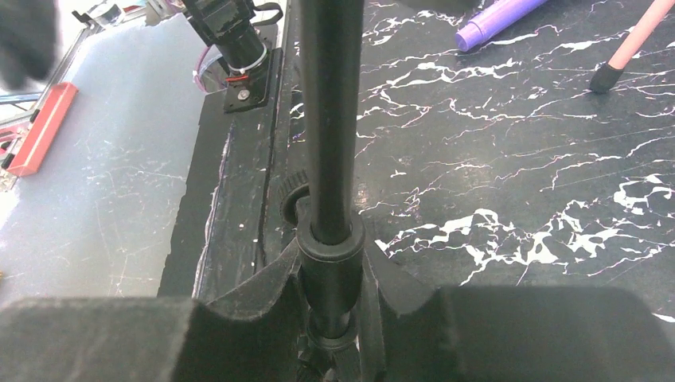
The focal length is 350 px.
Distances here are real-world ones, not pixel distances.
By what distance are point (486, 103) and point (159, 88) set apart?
53.7 centimetres

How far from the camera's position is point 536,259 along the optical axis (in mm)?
283

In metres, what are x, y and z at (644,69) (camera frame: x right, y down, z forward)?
(0.302, -0.123, 0.337)

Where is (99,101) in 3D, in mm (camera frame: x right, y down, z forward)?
(-458, -178, 654)

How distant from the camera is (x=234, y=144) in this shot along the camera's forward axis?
0.47m

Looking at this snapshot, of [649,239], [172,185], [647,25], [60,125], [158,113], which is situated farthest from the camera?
[60,125]

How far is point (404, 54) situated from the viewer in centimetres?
45.3

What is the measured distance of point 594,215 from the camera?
0.29 metres

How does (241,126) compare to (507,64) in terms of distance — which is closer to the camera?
(507,64)

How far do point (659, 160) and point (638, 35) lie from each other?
0.11m

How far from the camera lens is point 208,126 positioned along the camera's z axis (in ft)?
1.66

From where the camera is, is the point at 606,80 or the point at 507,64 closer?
the point at 606,80

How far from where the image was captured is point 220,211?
41.8cm

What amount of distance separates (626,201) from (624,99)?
0.11 meters

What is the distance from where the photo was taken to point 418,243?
322 millimetres

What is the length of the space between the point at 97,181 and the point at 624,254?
2.141 ft

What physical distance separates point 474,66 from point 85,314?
446 mm

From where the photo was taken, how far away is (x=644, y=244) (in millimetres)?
265

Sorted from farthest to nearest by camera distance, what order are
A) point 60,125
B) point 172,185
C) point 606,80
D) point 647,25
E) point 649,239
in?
point 60,125, point 172,185, point 606,80, point 647,25, point 649,239

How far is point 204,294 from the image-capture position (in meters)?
0.37

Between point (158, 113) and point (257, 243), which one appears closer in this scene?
point (257, 243)

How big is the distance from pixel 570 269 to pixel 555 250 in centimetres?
1.8

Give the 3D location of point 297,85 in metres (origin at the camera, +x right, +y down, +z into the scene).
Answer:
(-0.058, -0.155, 0.491)
